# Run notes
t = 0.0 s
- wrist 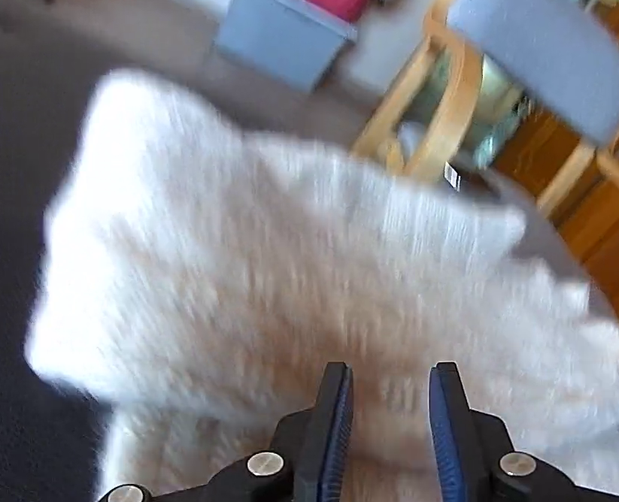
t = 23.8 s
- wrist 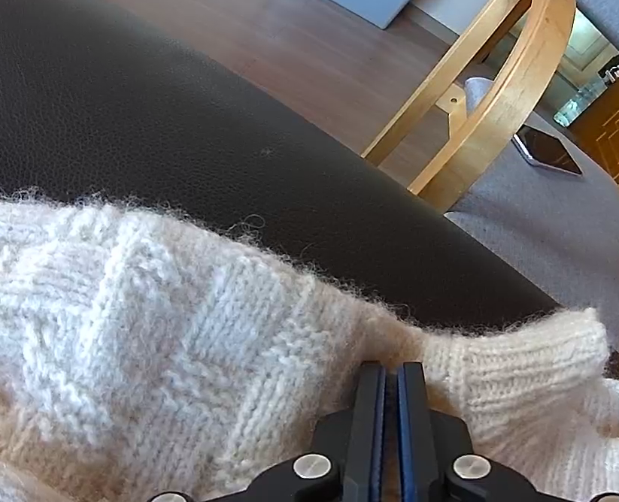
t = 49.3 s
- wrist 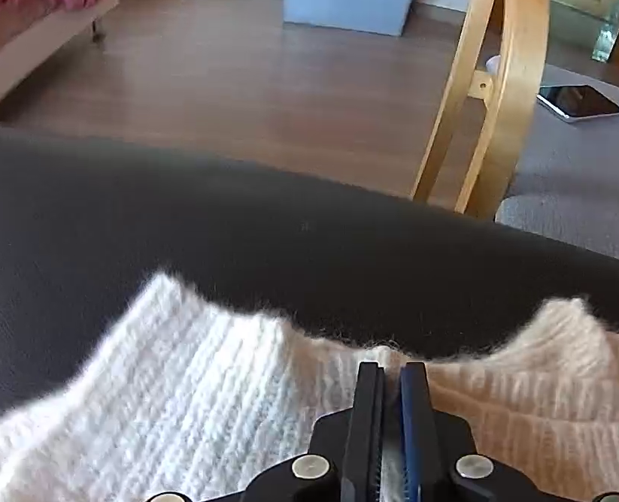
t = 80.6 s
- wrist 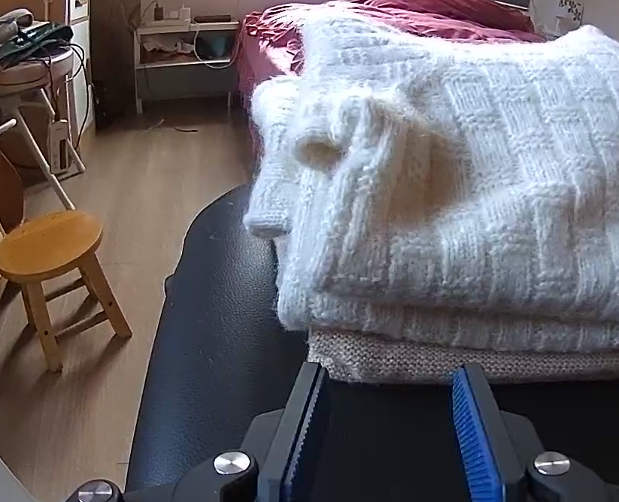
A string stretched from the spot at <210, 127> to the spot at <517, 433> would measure 2.1 m.
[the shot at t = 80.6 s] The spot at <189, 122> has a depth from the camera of 2.1 m.
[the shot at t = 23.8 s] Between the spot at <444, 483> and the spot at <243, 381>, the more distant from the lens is the spot at <243, 381>.
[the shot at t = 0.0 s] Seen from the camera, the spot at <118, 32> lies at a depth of 1.6 m.
